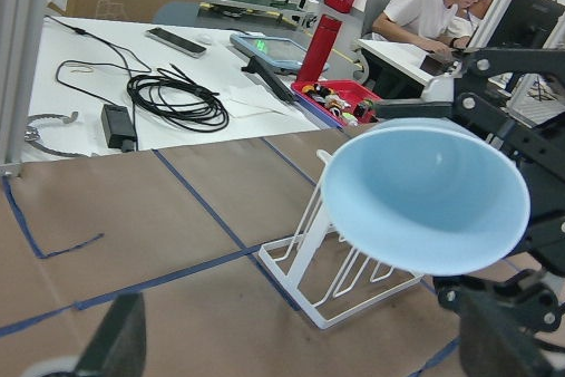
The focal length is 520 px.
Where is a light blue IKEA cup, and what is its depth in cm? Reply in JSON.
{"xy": [419, 194], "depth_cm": 26.4}
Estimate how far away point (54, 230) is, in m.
0.597
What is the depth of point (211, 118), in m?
1.138
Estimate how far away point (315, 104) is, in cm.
136.6
